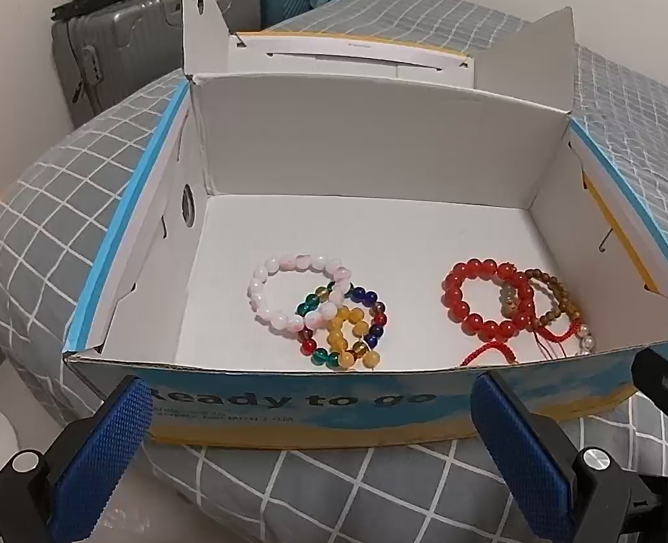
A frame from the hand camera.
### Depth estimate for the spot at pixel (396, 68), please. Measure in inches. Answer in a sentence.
The camera sees the spot at pixel (396, 68) at a depth of 19.1 inches.

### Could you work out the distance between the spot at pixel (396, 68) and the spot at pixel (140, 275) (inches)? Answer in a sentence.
The segment joining the spot at pixel (396, 68) and the spot at pixel (140, 275) has a length of 17.5 inches.

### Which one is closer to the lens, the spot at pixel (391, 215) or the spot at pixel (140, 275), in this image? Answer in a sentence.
Between the spot at pixel (391, 215) and the spot at pixel (140, 275), the one more in the foreground is the spot at pixel (140, 275).

